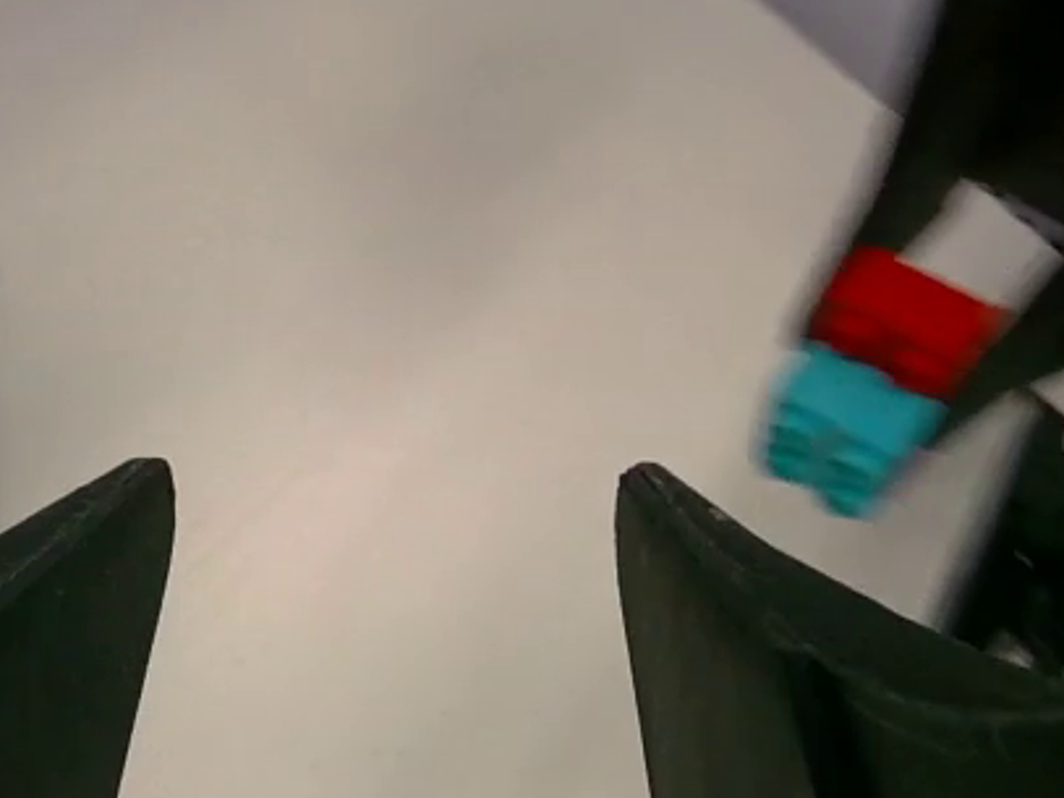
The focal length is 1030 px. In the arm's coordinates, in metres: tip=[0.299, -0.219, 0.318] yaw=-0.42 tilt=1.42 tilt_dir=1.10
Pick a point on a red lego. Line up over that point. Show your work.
Red lego: at (895, 317)
Spot straight below the gripper: (167, 778)
Error right in the image: about 0.120 m
Error up in the image: about 0.062 m
Image right, in the arm's axes = (cos(yaw), sin(yaw)) = (cos(-0.42), sin(-0.42)) = (0.913, -0.408)
Image up, in the arm's axes = (-sin(yaw), cos(yaw)) = (0.408, 0.913)
Move = error right * image right + error up * image up = 0.120 * (0.913, -0.408) + 0.062 * (0.408, 0.913) = (0.135, 0.008) m
Goal = tip + move = (0.299, -0.219) + (0.135, 0.008) = (0.434, -0.211) m
Distance to move = sqrt(0.135^2 + 0.008^2) = 0.135 m
Lined up before moving (within 0.02 m)? 0.135 >= 0.02, so no
